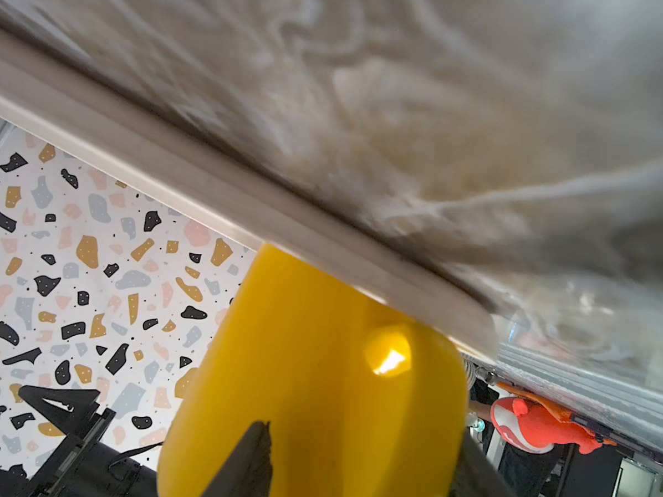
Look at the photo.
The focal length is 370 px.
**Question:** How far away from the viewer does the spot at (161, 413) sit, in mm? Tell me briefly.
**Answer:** 801 millimeters, roughly.

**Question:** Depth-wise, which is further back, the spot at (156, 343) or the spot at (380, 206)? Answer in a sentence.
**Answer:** The spot at (156, 343) is the more distant one.

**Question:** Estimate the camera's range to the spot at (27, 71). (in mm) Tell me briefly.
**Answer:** Depth: 91 millimeters.

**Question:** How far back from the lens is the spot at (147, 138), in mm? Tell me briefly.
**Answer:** Roughly 96 millimeters.

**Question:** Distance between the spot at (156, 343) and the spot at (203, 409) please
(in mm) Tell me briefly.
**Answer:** Straight line: 759 millimeters.

